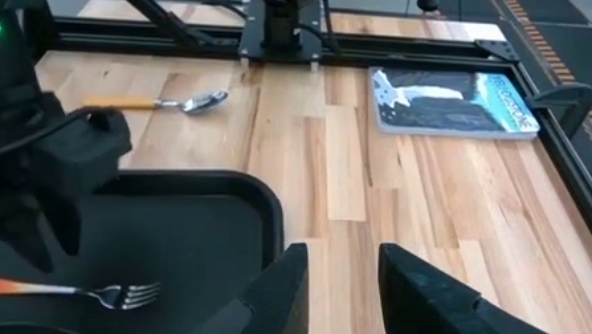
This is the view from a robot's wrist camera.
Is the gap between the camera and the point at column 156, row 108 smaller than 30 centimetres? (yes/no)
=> No
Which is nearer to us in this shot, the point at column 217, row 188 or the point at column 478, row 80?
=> The point at column 217, row 188
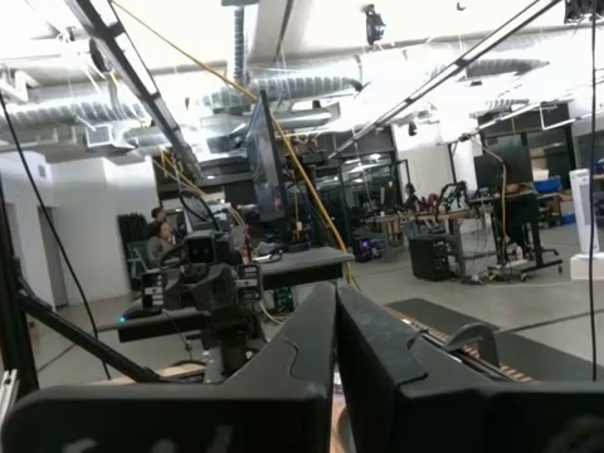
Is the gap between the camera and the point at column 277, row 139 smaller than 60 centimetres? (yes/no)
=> No
